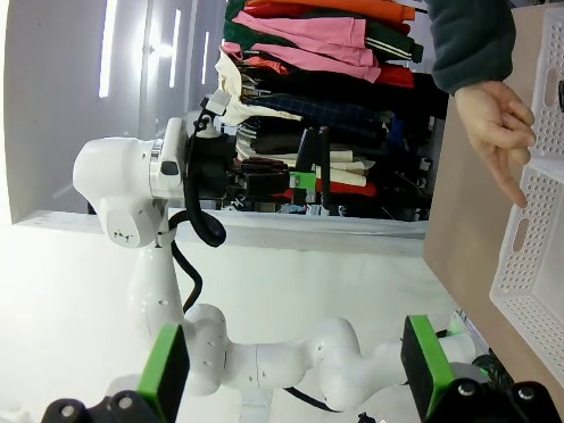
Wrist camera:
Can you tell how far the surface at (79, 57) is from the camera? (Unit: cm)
231 cm
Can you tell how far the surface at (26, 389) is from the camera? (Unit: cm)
195 cm
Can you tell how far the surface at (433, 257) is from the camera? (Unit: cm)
93 cm
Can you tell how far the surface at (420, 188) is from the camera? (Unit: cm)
305 cm
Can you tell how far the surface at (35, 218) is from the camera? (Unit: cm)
188 cm
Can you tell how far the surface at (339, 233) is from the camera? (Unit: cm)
214 cm
